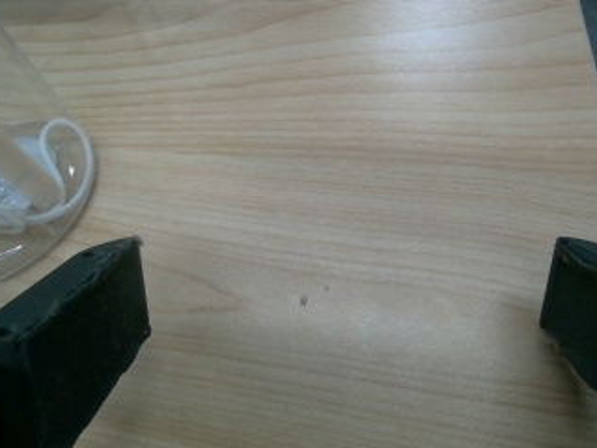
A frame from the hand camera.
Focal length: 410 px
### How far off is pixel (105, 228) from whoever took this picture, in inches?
5.3 in from the camera.

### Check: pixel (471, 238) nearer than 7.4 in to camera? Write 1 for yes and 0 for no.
1

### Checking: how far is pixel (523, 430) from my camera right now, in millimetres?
That's 90 mm.

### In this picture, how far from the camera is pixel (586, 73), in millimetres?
About 139 mm.

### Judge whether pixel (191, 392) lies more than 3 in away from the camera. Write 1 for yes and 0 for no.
1

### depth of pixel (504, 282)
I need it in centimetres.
10.8 cm from the camera.

